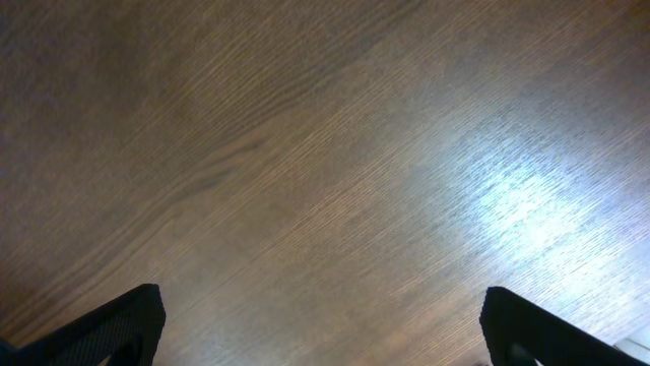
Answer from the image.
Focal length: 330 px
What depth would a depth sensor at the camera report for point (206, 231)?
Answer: 29.0 cm
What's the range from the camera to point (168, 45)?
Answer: 24.8 cm
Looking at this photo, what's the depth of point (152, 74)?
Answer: 25.4 cm
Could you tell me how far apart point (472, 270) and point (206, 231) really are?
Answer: 24.5 cm
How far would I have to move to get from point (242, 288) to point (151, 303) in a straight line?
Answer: 22.8 cm
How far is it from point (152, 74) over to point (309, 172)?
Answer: 14.4 cm
